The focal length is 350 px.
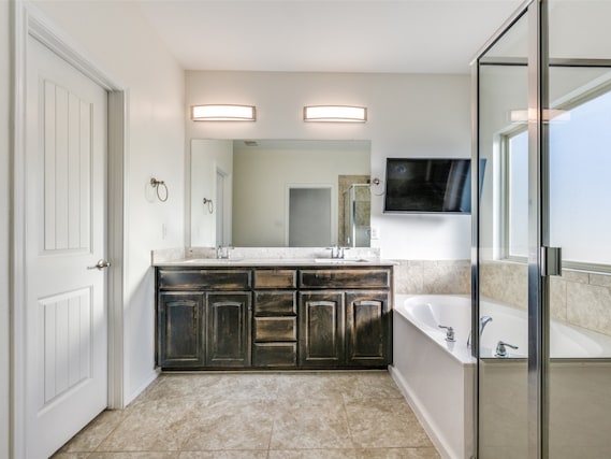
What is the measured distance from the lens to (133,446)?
1.79 m

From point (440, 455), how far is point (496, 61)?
6.06 feet

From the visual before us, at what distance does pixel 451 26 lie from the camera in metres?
2.45

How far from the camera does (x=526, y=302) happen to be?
1.23 meters

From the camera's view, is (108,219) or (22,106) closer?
(22,106)

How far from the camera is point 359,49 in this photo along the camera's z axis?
278cm

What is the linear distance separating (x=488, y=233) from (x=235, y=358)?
200 centimetres

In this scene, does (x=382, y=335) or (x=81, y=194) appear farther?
(x=382, y=335)

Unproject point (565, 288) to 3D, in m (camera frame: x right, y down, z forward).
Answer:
(0.89, 0.20, 1.17)

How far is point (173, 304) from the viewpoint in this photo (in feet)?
8.73

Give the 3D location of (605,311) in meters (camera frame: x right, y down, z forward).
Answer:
(1.13, 0.31, 1.29)

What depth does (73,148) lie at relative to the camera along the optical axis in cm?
183

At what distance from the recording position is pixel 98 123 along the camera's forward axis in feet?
6.70

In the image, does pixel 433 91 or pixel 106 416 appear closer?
pixel 106 416

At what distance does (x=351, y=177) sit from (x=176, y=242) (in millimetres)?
1650

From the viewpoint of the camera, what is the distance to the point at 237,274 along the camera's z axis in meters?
2.69

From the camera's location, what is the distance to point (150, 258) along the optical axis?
2.57m

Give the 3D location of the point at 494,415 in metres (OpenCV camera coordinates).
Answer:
(0.77, 0.76, 1.40)

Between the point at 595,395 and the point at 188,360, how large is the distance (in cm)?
243

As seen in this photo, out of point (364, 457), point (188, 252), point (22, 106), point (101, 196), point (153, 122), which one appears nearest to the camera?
point (22, 106)

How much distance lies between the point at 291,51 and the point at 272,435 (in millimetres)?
2710

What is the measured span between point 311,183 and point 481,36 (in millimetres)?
1729

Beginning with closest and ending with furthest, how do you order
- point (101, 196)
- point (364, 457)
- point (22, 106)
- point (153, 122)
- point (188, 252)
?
point (22, 106) → point (364, 457) → point (101, 196) → point (153, 122) → point (188, 252)
